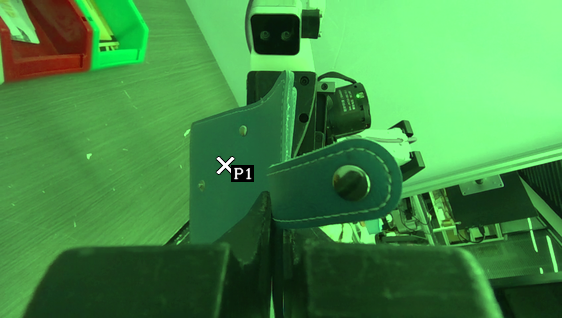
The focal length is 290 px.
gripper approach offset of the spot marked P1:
0.028 meters
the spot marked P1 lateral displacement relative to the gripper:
0.031 meters left
